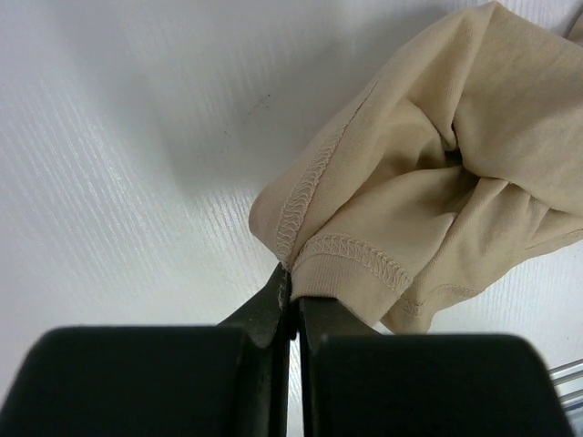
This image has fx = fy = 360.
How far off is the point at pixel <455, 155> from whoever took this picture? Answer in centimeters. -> 18.2 cm
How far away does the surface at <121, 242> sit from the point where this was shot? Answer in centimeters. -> 18.3 cm
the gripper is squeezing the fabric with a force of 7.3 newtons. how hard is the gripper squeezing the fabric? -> it's squeezing with a force of 7.3 newtons.
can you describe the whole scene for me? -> a bunched-up tan cloth with visible stitching along its edges sits over a pale, plain surface, and the tips of a dark gripper hold one end of it. soft shadows fall across the surface at the top. some thin dark and metallic-looking strips show at the lower right edge.
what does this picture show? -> a black two-fingered gripper is pinching the edge of a crumpled tan piece of fabric over a white surface.
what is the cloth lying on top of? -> it's on top of a plain white surface.
